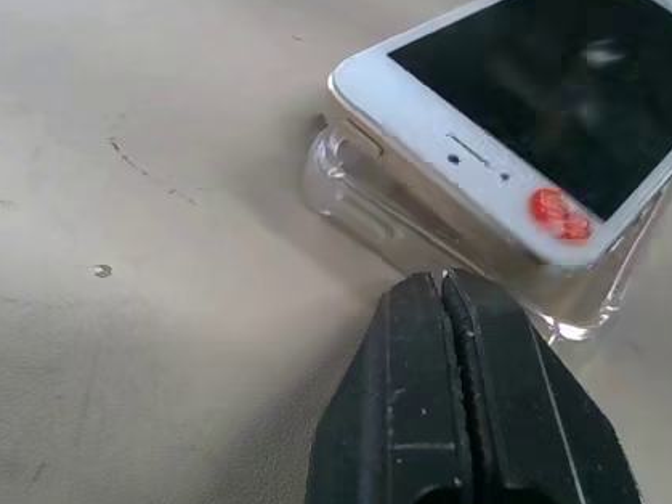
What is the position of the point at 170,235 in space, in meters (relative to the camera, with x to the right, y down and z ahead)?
(-0.027, -0.003, 0.105)

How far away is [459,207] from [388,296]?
2.5 centimetres

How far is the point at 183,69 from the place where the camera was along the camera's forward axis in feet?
0.42

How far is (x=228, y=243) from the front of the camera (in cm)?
10.6

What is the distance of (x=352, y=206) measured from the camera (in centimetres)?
11.1

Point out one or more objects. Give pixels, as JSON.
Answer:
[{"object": "clear plastic phone case", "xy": [350, 196]}]

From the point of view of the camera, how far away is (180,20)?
135 mm

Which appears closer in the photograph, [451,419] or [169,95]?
[451,419]

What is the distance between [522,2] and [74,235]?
4.29 inches

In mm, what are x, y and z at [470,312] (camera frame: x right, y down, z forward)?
(17, 7, 77)

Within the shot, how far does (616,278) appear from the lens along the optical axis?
0.12 meters

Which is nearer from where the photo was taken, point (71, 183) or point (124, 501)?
point (124, 501)

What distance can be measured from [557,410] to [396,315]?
2.5cm

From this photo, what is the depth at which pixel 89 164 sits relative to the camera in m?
0.11

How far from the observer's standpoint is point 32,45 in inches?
4.83

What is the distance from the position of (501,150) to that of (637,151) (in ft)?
0.10

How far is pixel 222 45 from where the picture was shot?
133 mm
